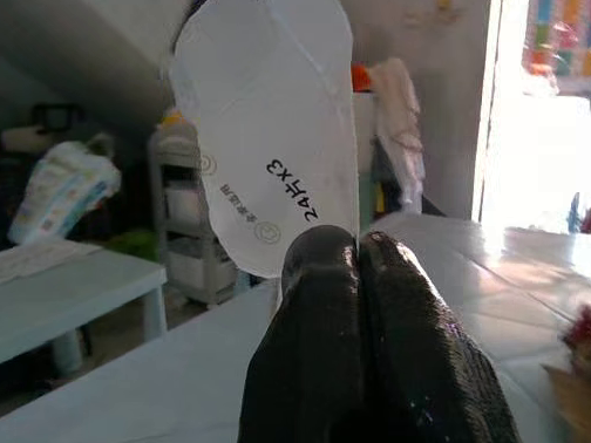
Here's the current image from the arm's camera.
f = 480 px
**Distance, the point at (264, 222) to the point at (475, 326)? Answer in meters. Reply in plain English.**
In the real scene, the point at (264, 222) and the point at (475, 326) are separated by 0.333 m, point to point.

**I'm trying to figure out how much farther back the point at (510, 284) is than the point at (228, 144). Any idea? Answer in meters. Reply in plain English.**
Along the optical axis, the point at (510, 284) is offset behind the point at (228, 144) by 0.371 m.

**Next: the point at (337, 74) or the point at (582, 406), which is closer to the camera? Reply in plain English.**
Checking the point at (337, 74) against the point at (582, 406), the one with less depth is the point at (337, 74).

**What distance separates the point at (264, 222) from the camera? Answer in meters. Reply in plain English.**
Along the camera's viewing axis, the point at (264, 222) is 0.148 m out.

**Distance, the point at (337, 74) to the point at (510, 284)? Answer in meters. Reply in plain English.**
Measured point to point, the point at (337, 74) and the point at (510, 284) are 0.464 m apart.

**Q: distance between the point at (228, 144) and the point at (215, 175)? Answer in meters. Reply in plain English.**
The straight-line distance between the point at (228, 144) and the point at (215, 175) is 0.011 m.

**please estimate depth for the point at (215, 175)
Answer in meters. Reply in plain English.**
The point at (215, 175) has a depth from the camera of 0.153 m.

